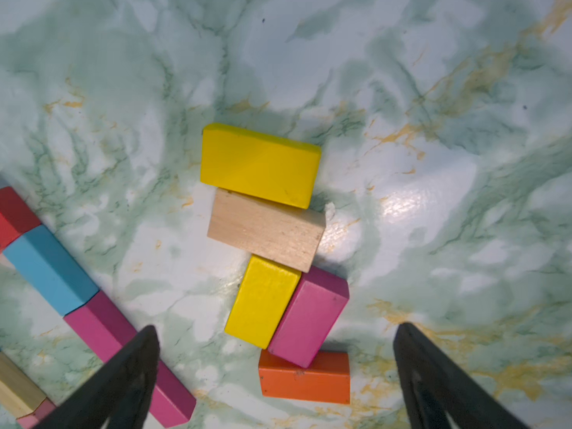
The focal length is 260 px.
[request] Give me the fingertip distance to the tan block located at 274,229. I need it in inches.
[reply] That's about 2 in.
[request] How far ahead, along the approach direction, is the yellow block located at 251,163 from the gripper fingers, in inches?
[reply] That'd be 2 in.
[request] Before grasping the magenta block located at 318,300, does the gripper need to go left? True or false?
[reply] false
[request] What advance is still needed to bring the fingertips level with the magenta block located at 318,300, in inches?
[reply] Around 2 in forward.
[request] To reach the orange block located at 321,383, how far do I go left or right, up or down, forward or back, in inches?
[reply] Shift 1 in right, 4 in down and 1 in forward.
[request] Is the gripper's aim off the yellow block located at 251,163 by no more than 1.1 in? True or false?
[reply] false
